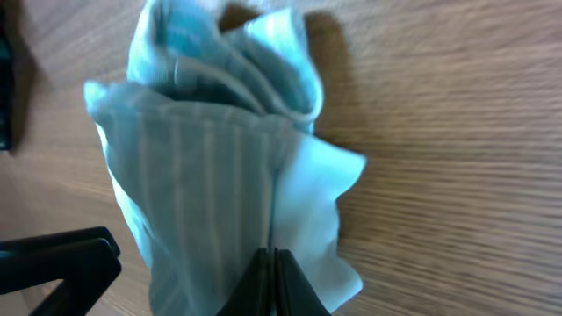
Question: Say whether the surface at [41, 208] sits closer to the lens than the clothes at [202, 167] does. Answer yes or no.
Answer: no

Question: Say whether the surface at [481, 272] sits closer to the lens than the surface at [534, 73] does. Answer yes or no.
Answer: no

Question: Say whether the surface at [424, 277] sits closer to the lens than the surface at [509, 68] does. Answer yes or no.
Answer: no

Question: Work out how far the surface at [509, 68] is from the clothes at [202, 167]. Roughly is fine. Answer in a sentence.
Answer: The actual distance between the surface at [509, 68] and the clothes at [202, 167] is close to 10 cm.

